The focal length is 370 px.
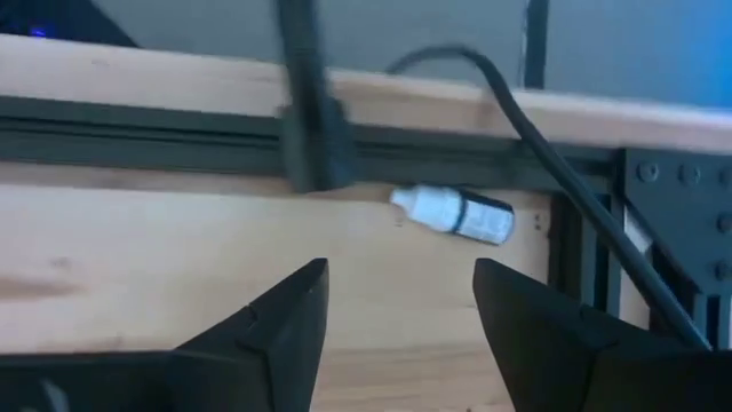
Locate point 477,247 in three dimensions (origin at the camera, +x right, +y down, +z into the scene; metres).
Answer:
(0.048, 0.017, 0.160)

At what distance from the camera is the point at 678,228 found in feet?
0.494

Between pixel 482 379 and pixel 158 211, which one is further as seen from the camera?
pixel 482 379

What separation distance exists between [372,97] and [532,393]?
117 millimetres

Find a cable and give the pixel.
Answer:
(530, 129)

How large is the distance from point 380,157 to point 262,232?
0.055 m

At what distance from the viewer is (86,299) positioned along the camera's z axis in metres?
0.137

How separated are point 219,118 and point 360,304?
0.089 m

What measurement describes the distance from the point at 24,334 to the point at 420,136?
161 mm

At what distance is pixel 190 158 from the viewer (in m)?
0.127

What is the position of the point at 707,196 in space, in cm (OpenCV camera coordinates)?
(14.1, -0.5, 15.2)

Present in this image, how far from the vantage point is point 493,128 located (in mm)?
162

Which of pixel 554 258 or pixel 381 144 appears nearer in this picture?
pixel 381 144

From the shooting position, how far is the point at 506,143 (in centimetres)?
14.2

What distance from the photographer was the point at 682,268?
151mm

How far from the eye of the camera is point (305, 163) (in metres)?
0.117

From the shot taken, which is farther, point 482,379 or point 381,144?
point 482,379

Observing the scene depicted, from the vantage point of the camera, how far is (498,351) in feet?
0.301
